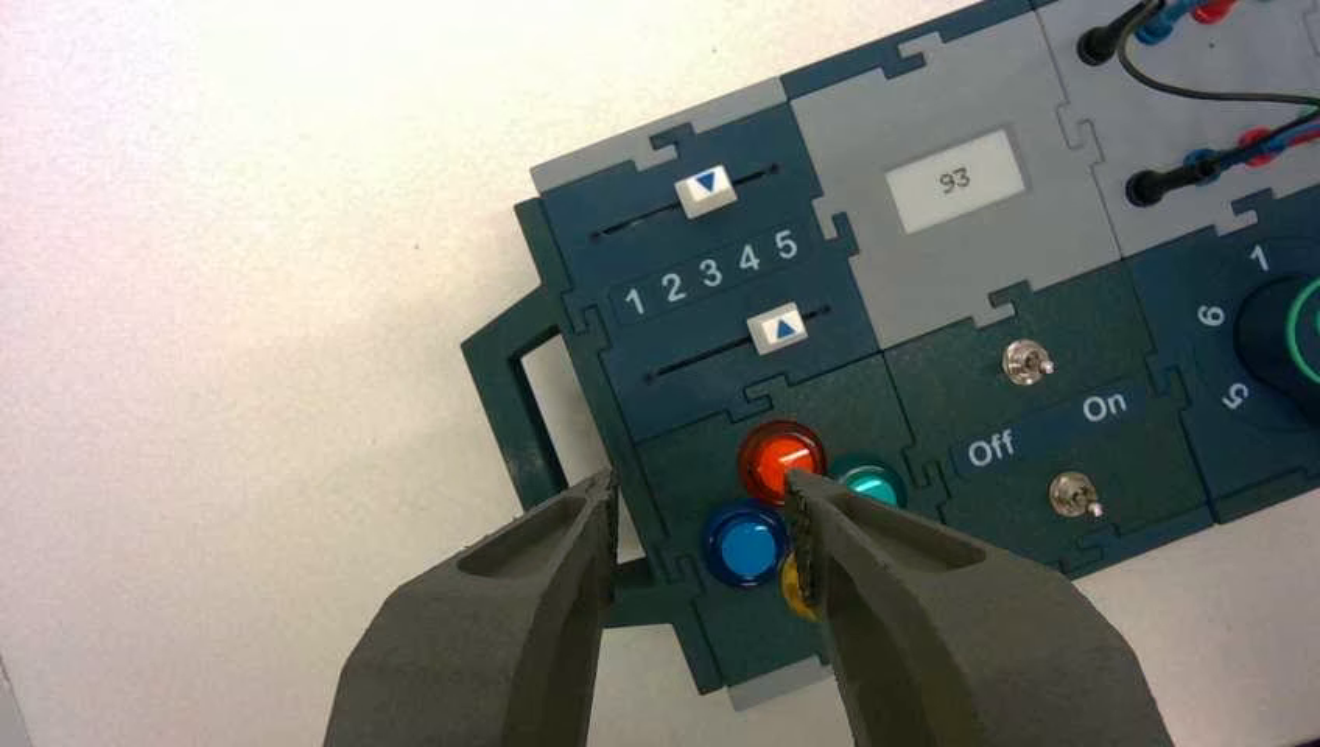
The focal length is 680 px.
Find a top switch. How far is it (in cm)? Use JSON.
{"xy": [1025, 363], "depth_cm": 24.8}
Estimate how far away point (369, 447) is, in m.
0.331
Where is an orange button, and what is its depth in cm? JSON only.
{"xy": [772, 455], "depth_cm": 23.9}
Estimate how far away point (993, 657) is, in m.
0.070
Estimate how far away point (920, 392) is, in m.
0.249
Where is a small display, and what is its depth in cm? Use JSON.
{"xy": [954, 182], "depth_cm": 24.7}
